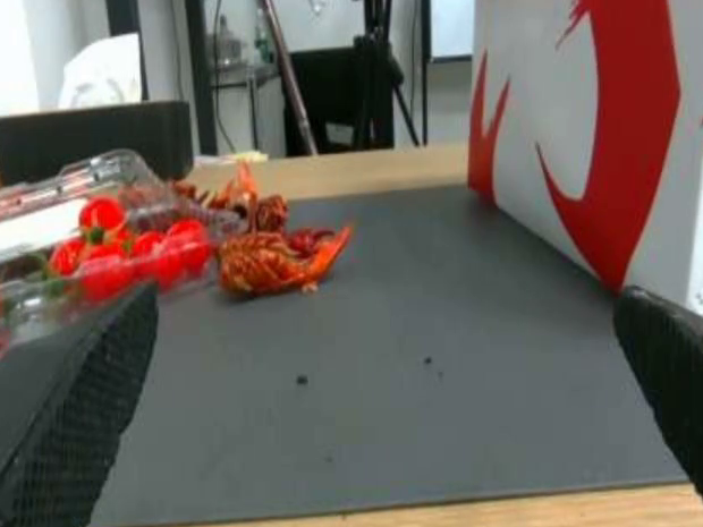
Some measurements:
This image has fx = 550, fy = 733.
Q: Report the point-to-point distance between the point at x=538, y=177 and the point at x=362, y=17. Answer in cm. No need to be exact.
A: 253 centimeters
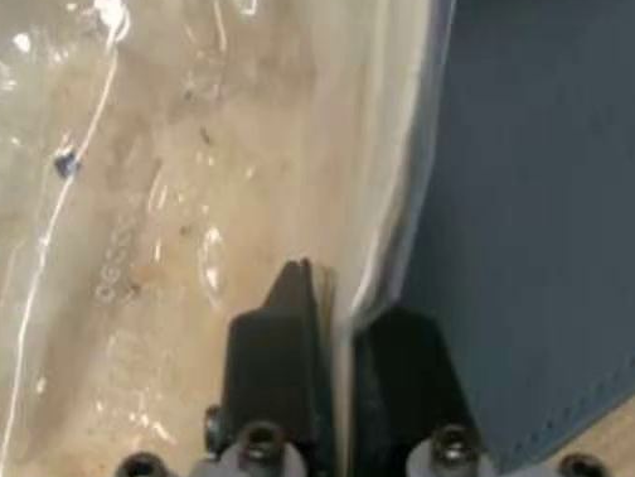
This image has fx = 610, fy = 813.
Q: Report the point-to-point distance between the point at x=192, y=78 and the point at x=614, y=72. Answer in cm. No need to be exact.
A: 12 centimeters
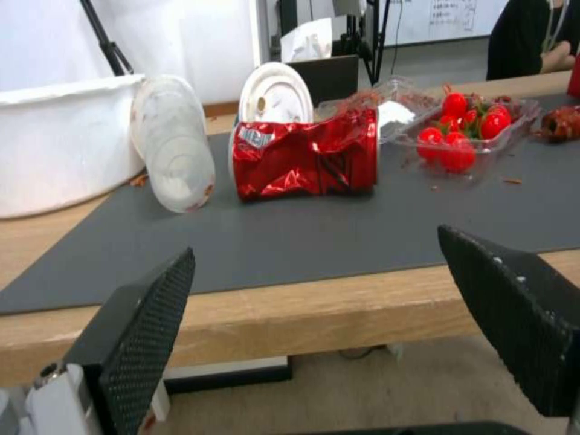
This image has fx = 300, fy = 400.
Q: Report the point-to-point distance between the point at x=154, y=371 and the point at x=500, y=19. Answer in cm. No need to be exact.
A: 221 centimeters
